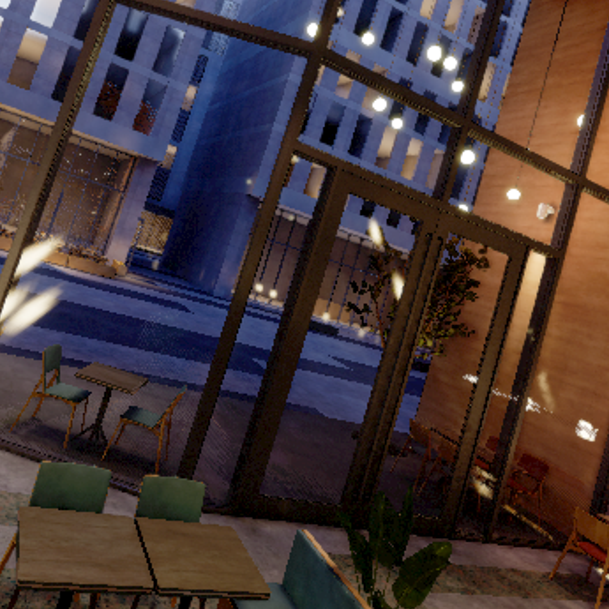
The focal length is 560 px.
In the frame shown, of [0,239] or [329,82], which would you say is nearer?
[0,239]

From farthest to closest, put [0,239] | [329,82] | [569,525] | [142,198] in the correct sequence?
[329,82], [142,198], [0,239], [569,525]

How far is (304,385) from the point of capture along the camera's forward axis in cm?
1538

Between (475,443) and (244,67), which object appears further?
(244,67)

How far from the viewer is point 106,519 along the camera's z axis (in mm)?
3440

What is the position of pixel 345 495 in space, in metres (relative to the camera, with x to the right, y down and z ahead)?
(0.40, 1.94, 6.49)

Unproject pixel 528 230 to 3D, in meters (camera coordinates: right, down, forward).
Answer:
(4.04, -1.43, 10.40)

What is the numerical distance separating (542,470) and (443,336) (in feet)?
8.05

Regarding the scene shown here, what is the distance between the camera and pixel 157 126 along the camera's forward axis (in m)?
27.4

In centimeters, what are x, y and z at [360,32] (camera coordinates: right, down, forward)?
(394, -1900, 3685)

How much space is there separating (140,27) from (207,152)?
12.8 meters

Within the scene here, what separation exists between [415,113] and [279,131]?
943 cm

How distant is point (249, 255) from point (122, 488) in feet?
8.06

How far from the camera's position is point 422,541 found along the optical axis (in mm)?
6924

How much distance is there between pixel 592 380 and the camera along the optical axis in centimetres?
894

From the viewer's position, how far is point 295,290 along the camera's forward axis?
19.0ft

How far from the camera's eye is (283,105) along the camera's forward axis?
3017cm

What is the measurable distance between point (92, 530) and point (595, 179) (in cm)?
919

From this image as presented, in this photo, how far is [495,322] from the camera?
7.04 metres

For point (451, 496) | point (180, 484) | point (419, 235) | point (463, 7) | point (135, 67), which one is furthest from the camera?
point (463, 7)

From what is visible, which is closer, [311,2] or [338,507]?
[338,507]

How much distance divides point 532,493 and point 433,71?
3650 centimetres

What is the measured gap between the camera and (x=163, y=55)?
31352 mm
